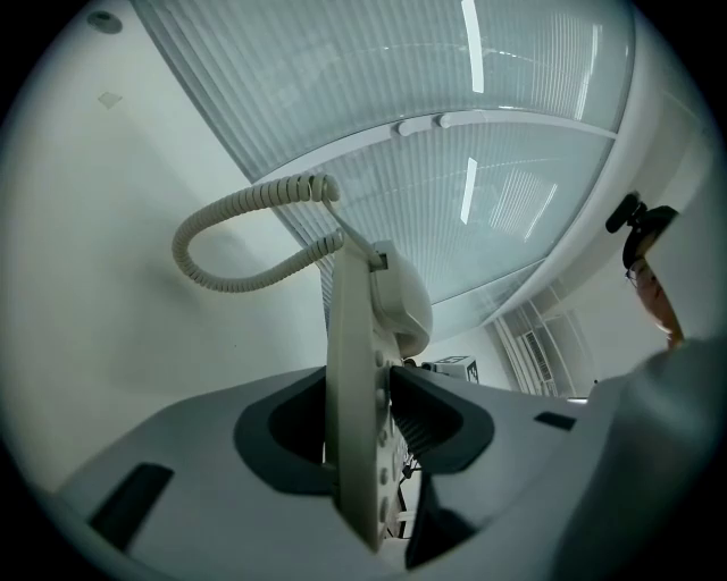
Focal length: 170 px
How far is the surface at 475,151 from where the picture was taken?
Depth: 34.4 cm.
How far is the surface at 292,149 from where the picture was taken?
Depth: 26.6 cm.
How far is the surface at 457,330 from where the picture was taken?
Depth: 250.2 cm.
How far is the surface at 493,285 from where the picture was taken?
Depth: 118.2 cm.
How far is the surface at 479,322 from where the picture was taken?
Depth: 253.7 cm.
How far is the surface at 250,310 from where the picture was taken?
Depth: 21.2 cm.
